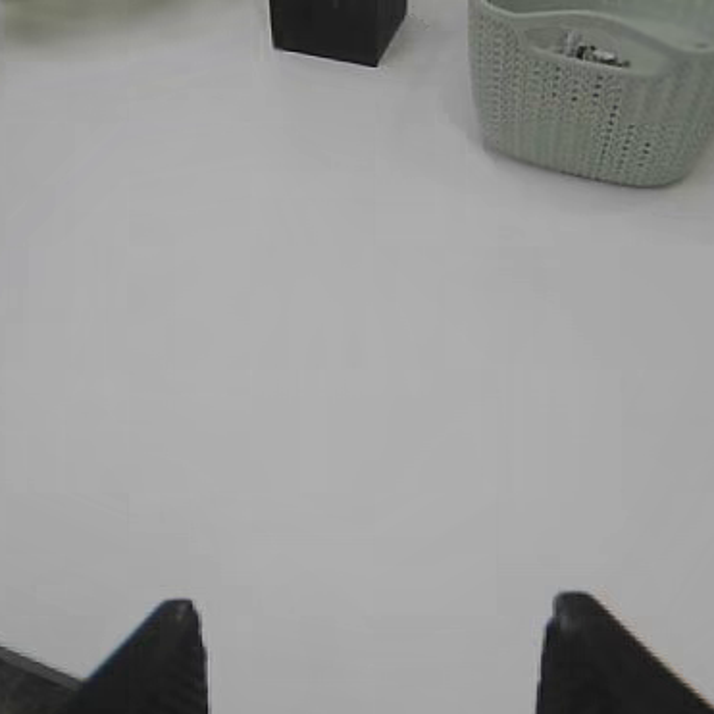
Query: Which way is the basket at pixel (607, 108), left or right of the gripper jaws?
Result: right
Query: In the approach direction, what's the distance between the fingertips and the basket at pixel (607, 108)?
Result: 40.6 cm
